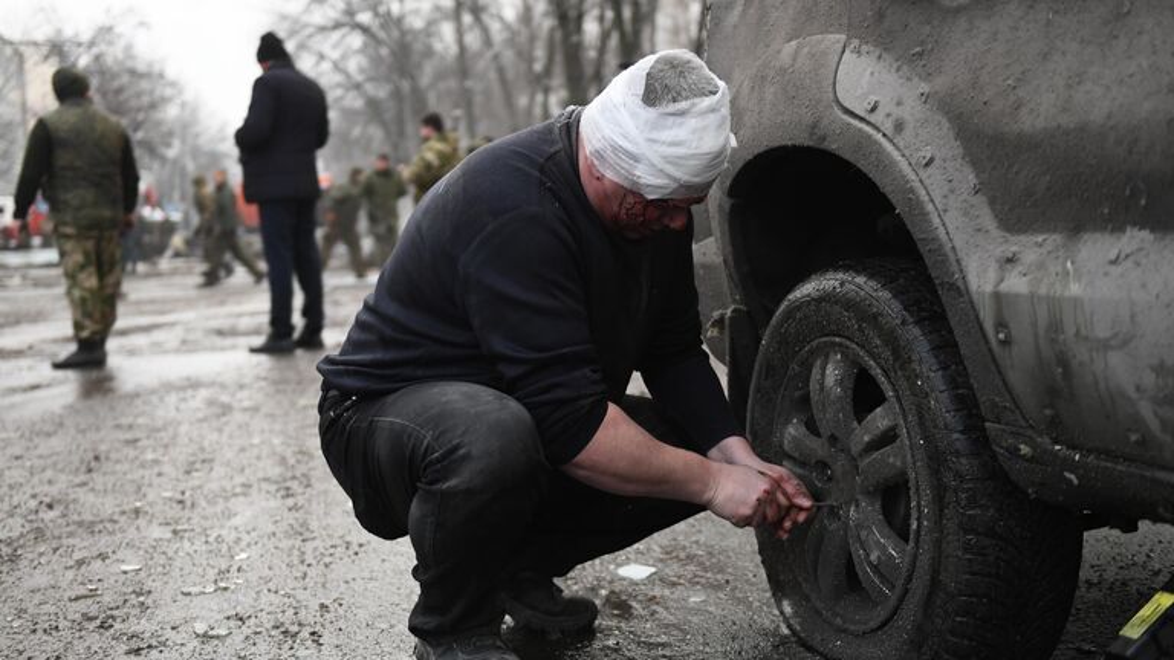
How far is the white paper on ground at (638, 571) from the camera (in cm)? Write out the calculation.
Endpoints: (616, 568), (652, 574)
Actual span ≈ 9.9 cm
Span in the image = sqrt((652 - 616)^2 + (574 - 568)^2) = 36 px
Focal length ≈ 1280 px
Depth = focal length * actual span / span in the image = 1280 * 9.9 / 36 = 352.0 cm
